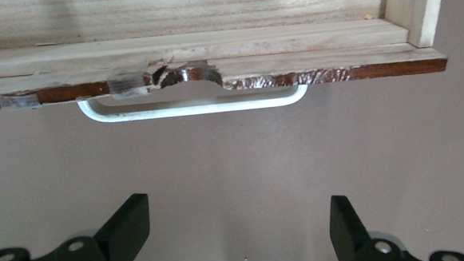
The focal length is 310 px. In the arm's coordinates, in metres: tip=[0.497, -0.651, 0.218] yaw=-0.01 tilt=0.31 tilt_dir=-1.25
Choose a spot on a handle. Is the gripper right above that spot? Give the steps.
Handle: at (101, 113)
Going straight down, the gripper lands at: (229, 81)
Gap right in the image ≈ -0.091 m
Gap up in the image ≈ 0.030 m (measured parallel to the ground, though from here the point appears below the landing spot)
Image right, in the arm's axes = (cos(yaw), sin(yaw)) = (cos(-0.01), sin(-0.01)) = (1.000, -0.010)
Image up, in the arm's axes = (-sin(yaw), cos(yaw)) = (0.010, 1.000)
Move = gap right * image right + gap up * image up = -0.091 * (1.000, -0.010) + 0.030 * (0.010, 1.000) = (-0.091, 0.031) m
New position = tip + move = (0.497, -0.651) + (-0.091, 0.031) = (0.406, -0.620) m
Length of the move = sqrt((-0.091)^2 + 0.031^2) = 0.096 m
Lined up (within 0.02 m)? 0.096 >= 0.02, so no
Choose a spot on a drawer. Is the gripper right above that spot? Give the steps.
Drawer: at (128, 0)
Going straight down, the gripper lands at: (229, 81)
Gap right in the image ≈ -0.068 m
Gap up in the image ≈ 0.103 m
Image right, in the arm's axes = (cos(yaw), sin(yaw)) = (cos(-0.01), sin(-0.01)) = (1.000, -0.010)
Image up, in the arm's axes = (-sin(yaw), cos(yaw)) = (0.010, 1.000)
Move = gap right * image right + gap up * image up = -0.068 * (1.000, -0.010) + 0.103 * (0.010, 1.000) = (-0.067, 0.104) m
New position = tip + move = (0.497, -0.651) + (-0.067, 0.104) = (0.430, -0.547) m
Length of the move = sqrt((-0.067)^2 + 0.104^2) = 0.124 m
Lined up (within 0.02 m)? 0.124 >= 0.02, so no
